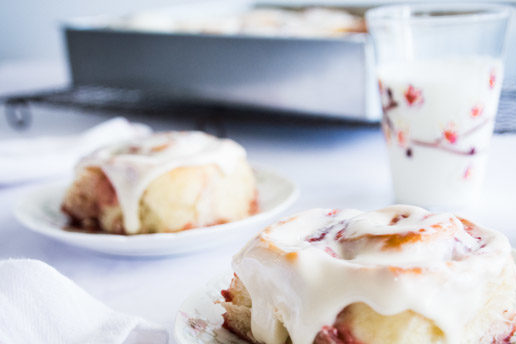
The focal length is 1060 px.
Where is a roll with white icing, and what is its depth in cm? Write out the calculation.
Position in the image: (377, 299)
Opposite edges: (225, 293), (513, 303)
Size in pixels = sqrt((513 - 225)**2 + (303 - 293)**2) = 288 px
Physical size ~ 10.4 cm
Depth = focal length * physical size / size in pixels = 1060 * 10.4 / 288 = 38.3 cm
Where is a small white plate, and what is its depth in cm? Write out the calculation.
Position in the image: (154, 244)
Opposite edges: (26, 226), (296, 198)
Size in pixels = sqrt((296 - 26)**2 + (226 - 198)**2) = 271 px
Physical size ~ 13.7 cm
Depth = focal length * physical size / size in pixels = 1060 * 13.7 / 271 = 53.6 cm
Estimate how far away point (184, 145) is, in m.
0.57
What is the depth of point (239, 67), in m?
0.72
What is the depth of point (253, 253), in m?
0.40
